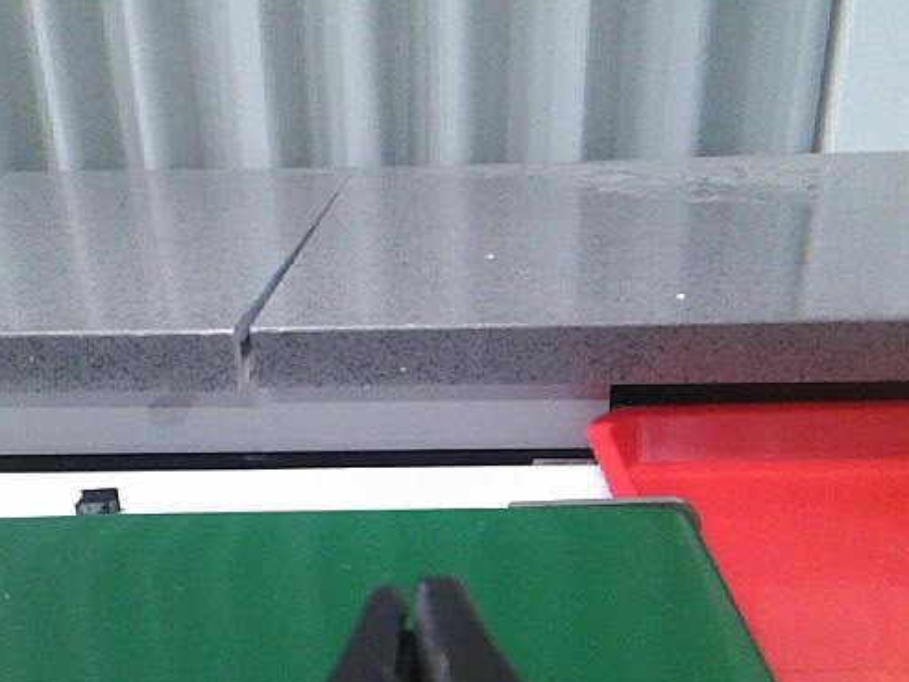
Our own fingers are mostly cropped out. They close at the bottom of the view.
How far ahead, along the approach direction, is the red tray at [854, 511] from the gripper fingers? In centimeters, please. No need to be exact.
33 centimeters along the approach axis.
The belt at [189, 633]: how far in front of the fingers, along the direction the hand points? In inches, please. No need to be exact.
6 inches along the approach axis.
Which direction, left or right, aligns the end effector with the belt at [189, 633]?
Left, judging by the image.
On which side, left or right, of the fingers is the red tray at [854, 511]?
Right!
